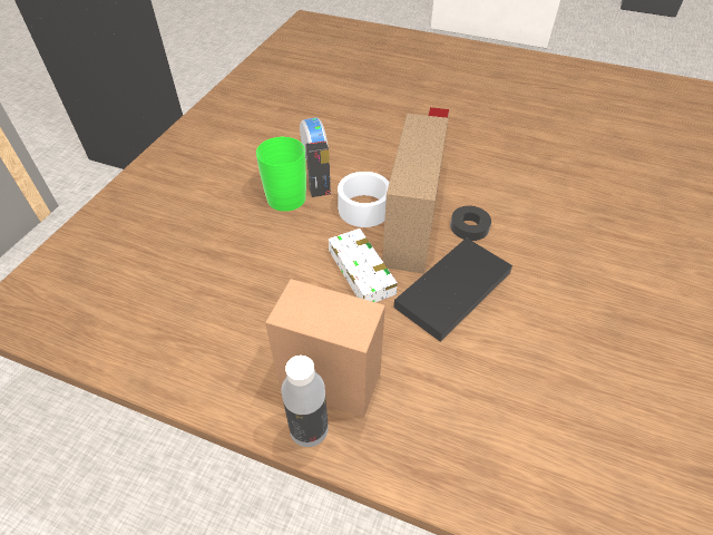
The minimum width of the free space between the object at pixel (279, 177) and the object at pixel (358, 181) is 5.9 centimeters.
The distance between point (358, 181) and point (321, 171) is 6.8 centimeters.
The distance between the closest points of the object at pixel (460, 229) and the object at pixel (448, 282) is 1.4 centimeters.
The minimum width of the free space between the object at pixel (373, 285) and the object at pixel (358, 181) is 3.3 centimeters.
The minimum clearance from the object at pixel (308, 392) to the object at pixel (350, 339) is 1.3 centimeters.
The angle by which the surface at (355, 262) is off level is 0°.
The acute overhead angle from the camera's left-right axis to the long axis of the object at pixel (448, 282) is 46°.
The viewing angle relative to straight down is 41°.
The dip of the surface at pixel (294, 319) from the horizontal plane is 0°.
